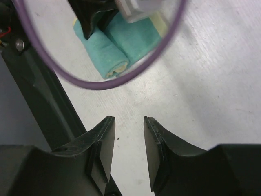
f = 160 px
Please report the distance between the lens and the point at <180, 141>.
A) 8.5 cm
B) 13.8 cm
A
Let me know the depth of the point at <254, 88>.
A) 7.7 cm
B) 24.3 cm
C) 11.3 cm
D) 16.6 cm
B
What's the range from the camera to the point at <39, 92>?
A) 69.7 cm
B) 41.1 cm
B
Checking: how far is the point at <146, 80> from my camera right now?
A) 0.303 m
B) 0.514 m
A
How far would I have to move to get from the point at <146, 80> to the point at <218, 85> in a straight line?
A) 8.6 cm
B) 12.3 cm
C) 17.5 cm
B
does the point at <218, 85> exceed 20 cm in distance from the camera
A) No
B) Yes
B
